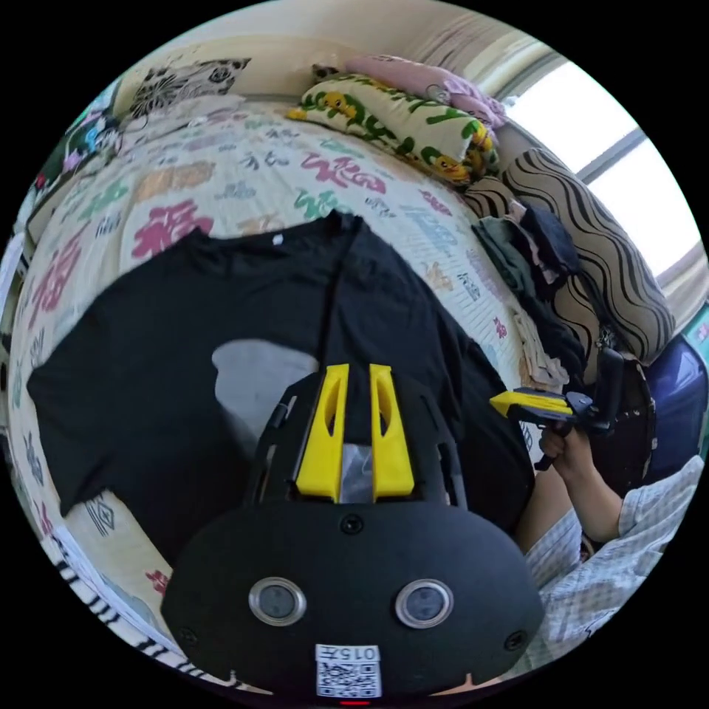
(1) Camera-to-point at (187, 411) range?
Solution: 0.150 m
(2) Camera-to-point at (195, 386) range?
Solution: 0.159 m
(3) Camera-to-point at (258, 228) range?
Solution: 0.239 m
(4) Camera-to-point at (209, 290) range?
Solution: 0.187 m
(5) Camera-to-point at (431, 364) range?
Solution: 0.261 m
